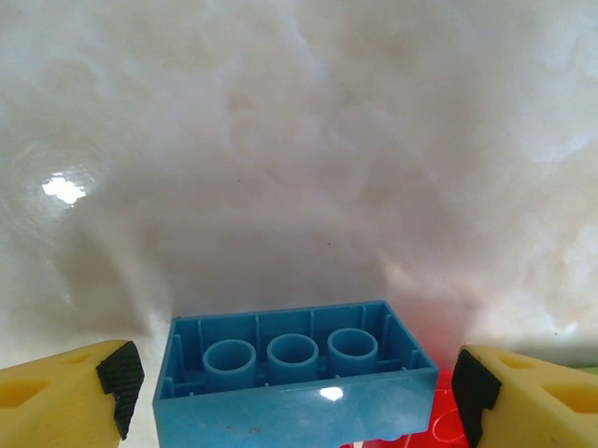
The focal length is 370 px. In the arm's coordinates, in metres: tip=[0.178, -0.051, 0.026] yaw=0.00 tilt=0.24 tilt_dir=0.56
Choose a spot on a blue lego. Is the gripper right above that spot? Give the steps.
Blue lego: at (229, 396)
Spot straight below the gripper: (295, 361)
Gap right in the image ≈ -0.017 m
Gap up in the image ≈ 0.003 m
Image right, in the arm's axes = (cos(yaw), sin(yaw)) = (cos(0.00), sin(0.00)) = (1.000, 0.000)
Image up, in the arm's axes = (-sin(yaw), cos(yaw)) = (0.000, 1.000)
Move = gap right · image right + gap up · image up = -0.017 · (1.000, 0.000) + 0.003 · (0.000, 1.000) = (-0.017, 0.003) m
Target = tip + move = (0.178, -0.051) + (-0.017, 0.003) = (0.161, -0.048) m
Distance to move = √((-0.017)² + 0.003²) = 0.017 m
Lined up (within 0.02 m)? 0.017 < 0.02, so yes
